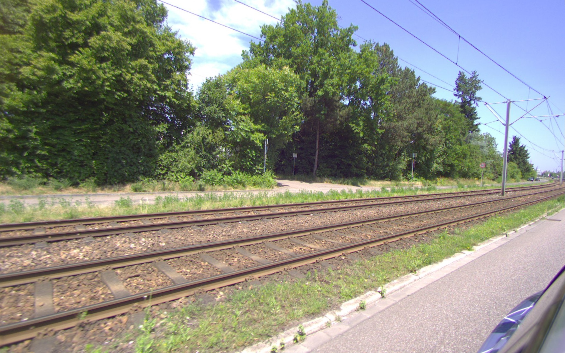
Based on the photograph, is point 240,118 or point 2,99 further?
point 240,118

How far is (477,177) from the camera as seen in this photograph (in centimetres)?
5200

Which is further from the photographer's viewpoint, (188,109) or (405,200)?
(188,109)

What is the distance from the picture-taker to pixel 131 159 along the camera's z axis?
15.5 metres

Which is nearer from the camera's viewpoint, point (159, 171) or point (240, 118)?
point (159, 171)

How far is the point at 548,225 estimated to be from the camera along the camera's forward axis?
9.14 m

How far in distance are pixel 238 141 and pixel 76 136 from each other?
9.63 metres

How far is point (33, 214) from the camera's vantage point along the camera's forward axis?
712cm

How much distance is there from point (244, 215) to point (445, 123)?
133ft

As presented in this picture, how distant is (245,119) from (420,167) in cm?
2827

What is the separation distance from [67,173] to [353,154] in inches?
1032

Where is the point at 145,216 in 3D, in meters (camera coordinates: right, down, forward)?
(-3.59, 1.14, 7.87)

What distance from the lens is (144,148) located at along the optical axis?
628 inches

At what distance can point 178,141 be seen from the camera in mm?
18583

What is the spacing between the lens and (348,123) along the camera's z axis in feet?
90.7

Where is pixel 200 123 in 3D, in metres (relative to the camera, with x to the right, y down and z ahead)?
(-4.95, -2.99, 18.40)

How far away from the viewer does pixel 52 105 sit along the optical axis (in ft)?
43.8

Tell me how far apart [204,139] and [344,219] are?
1181 cm

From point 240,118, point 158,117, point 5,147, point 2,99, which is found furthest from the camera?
point 240,118

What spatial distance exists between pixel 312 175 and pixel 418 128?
14.2 m

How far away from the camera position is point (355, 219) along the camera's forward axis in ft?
29.9

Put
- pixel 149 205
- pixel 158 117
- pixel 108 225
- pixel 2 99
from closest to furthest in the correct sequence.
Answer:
pixel 108 225
pixel 149 205
pixel 2 99
pixel 158 117

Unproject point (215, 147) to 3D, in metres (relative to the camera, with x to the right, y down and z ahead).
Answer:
(-4.69, -1.82, 21.82)
